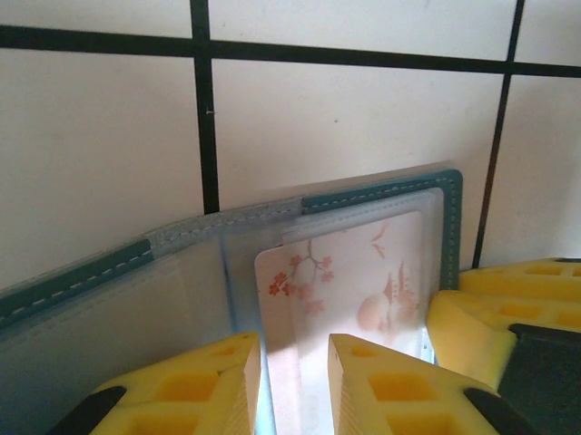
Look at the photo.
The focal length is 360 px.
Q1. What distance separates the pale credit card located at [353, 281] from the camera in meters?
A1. 0.113 m.

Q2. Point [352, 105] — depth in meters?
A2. 0.098 m.

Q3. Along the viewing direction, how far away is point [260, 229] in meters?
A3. 0.096 m.

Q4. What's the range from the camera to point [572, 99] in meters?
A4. 0.134 m.

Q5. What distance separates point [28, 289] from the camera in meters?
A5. 0.078 m.

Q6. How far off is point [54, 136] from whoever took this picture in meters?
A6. 0.073 m.

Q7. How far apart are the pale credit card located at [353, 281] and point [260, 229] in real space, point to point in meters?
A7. 0.037 m.

